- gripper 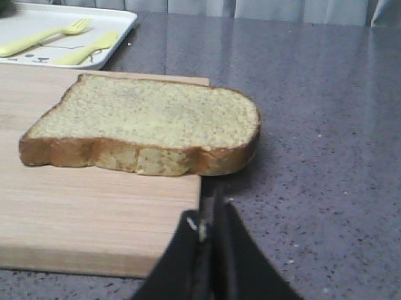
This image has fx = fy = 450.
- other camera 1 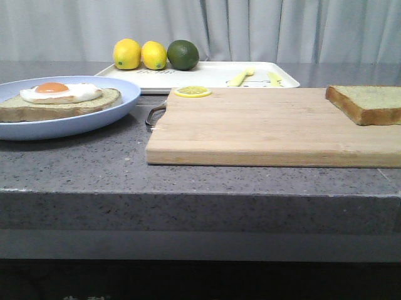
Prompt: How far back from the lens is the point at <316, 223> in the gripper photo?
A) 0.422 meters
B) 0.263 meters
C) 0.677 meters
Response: B) 0.263 meters

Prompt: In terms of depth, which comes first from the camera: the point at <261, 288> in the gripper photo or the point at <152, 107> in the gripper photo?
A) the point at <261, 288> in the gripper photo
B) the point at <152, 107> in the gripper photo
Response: A) the point at <261, 288> in the gripper photo

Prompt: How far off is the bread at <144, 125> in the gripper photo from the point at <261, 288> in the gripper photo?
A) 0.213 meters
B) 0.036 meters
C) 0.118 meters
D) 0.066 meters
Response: A) 0.213 meters

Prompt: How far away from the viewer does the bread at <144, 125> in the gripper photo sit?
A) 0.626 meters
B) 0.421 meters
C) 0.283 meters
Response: C) 0.283 meters

